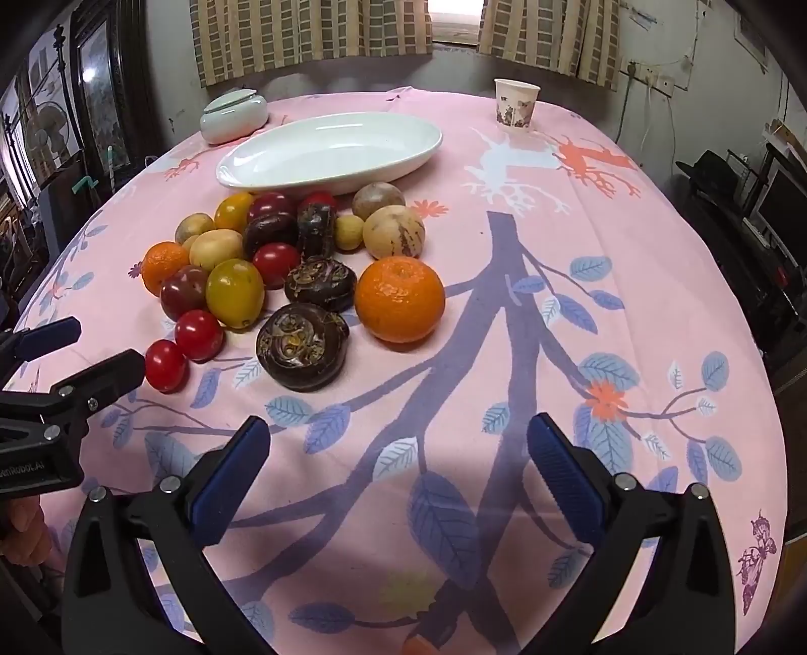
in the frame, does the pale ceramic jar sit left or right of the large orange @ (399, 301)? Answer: left
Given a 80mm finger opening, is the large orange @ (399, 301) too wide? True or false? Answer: false
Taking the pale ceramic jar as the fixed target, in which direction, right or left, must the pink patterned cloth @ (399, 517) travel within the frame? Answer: left
